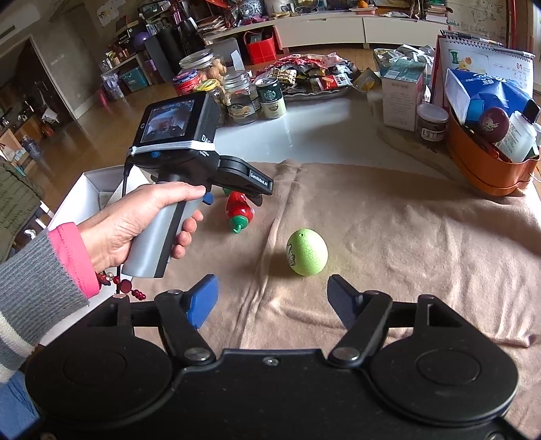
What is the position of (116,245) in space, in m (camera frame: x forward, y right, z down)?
(0.179, -0.129, 0.019)

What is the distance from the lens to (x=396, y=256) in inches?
11.37

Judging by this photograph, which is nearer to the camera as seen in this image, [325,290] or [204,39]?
[325,290]

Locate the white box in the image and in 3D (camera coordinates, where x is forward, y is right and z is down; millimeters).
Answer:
[91, 190], at (451, -400, -72)

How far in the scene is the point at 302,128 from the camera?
0.514m

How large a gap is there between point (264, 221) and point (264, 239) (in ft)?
0.103

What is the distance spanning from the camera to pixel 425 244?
286 millimetres

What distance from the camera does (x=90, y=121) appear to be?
2.656 metres

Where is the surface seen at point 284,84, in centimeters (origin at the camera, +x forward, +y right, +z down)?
(57.2, 2.8, -34.9)

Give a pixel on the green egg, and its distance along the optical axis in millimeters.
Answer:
(307, 252), 265 millimeters

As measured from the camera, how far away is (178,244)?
235 millimetres

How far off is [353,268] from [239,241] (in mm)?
164

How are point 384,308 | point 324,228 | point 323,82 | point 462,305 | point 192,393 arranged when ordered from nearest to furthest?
point 192,393
point 384,308
point 462,305
point 324,228
point 323,82

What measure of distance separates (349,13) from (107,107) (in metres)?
3.272

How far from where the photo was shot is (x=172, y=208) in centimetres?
21.6

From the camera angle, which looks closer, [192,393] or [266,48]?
[192,393]

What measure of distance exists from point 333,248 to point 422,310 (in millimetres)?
248

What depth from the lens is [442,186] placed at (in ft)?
1.086

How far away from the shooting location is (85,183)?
43.1 cm
